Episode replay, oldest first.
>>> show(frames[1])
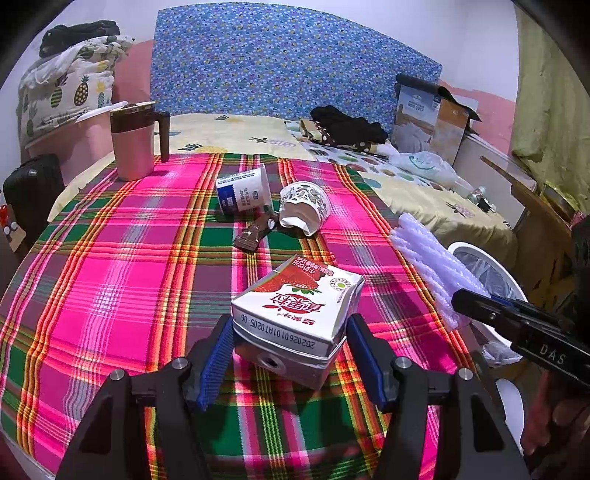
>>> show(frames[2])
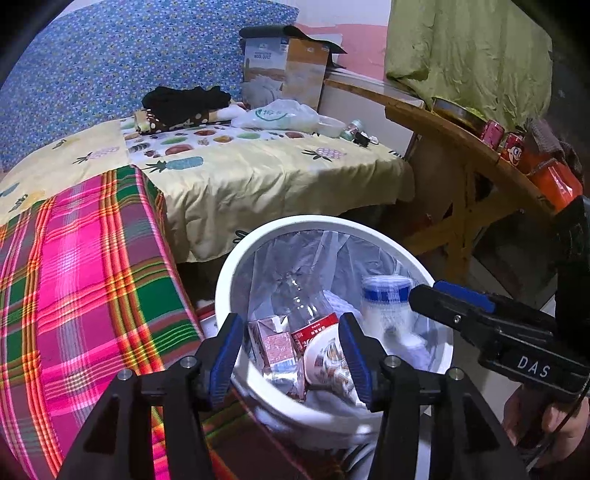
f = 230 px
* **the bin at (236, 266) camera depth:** 20 cm
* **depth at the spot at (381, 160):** 79 cm
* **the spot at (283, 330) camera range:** 24 cm
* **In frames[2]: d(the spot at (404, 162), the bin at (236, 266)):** 97 cm
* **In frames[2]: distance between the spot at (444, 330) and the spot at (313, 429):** 16 cm
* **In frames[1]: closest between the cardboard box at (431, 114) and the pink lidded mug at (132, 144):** the pink lidded mug
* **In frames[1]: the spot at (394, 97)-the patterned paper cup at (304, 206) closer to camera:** the patterned paper cup at (304, 206)
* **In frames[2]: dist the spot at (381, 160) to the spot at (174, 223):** 77 cm
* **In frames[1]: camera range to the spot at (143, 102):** 26 cm
